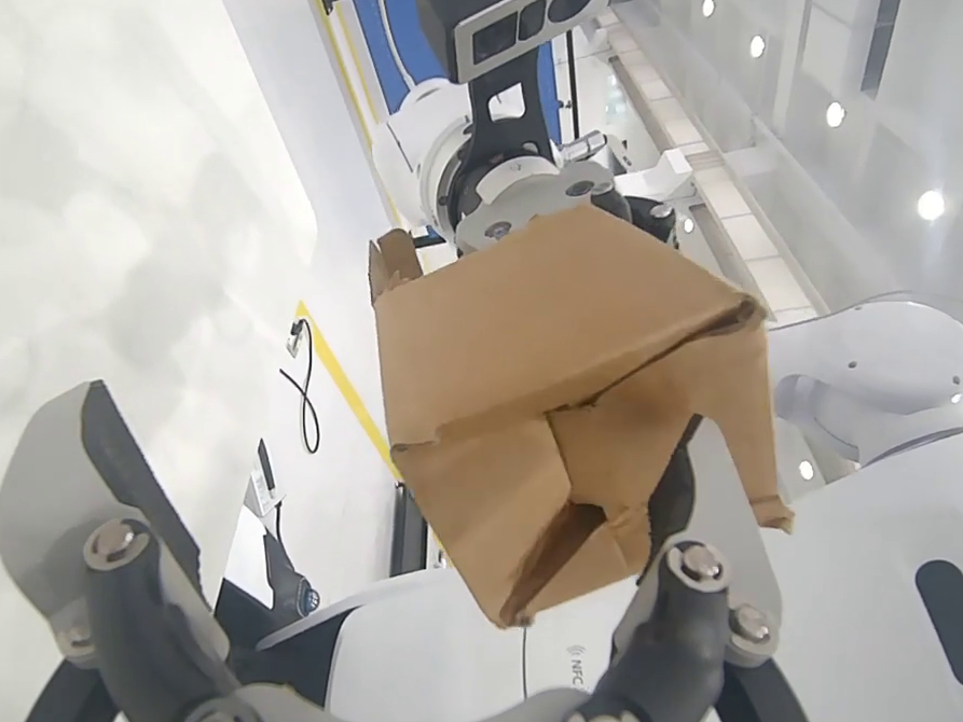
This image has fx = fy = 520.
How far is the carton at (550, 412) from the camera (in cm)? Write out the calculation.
Real size ≈ 8.2 cm
Edges: (398, 467), (766, 335)
Apparent size = √((766 - 398)² + (467 - 335)²) = 391 px
Distance from the camera = focal length · real size / apparent size = 520 · 8.2 / 391 = 10.9 cm
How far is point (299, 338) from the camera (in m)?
1.836
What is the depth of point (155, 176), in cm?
34.9
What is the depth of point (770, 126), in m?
4.891
